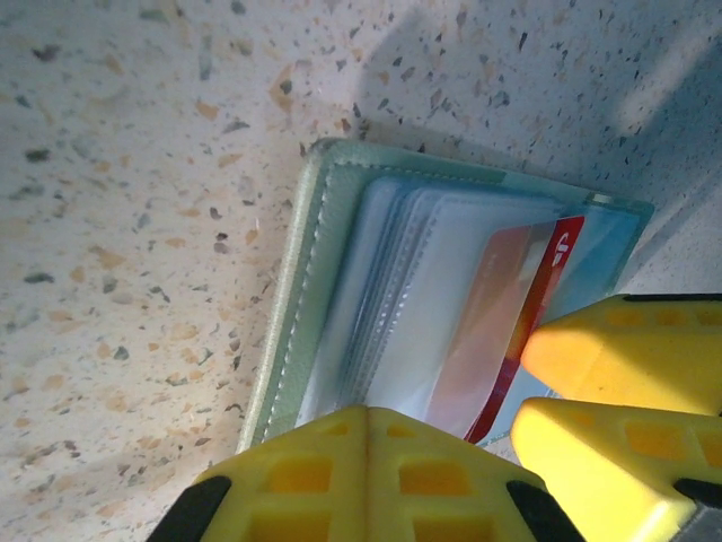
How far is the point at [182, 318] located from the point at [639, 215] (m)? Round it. approx. 0.16 meters
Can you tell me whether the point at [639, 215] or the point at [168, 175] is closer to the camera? the point at [168, 175]
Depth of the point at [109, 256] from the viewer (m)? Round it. approx. 0.06 meters
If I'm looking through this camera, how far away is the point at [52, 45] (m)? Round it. approx. 0.05 meters
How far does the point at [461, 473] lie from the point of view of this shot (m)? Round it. approx. 0.07 meters
